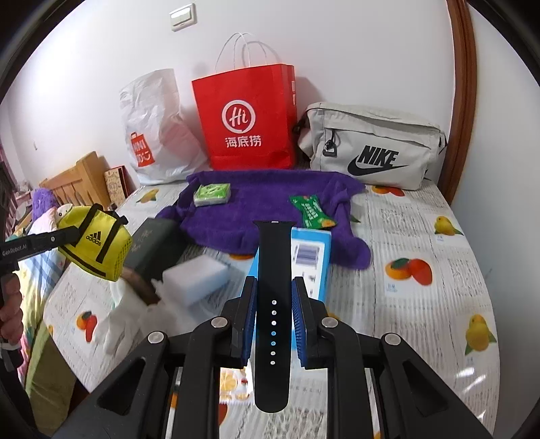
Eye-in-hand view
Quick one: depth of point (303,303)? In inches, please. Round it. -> Seen from the camera, point (303,303) lies at a depth of 4 inches.
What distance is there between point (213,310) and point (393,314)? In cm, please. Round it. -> The estimated distance from point (393,314) to point (213,310) is 24 centimeters.
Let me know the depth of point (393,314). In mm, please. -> Point (393,314) sits 223 millimeters from the camera.
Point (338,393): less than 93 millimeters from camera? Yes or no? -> Yes
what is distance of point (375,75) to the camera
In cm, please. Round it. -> In camera coordinates, point (375,75) has a depth of 39 centimeters.
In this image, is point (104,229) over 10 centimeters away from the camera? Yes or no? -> Yes
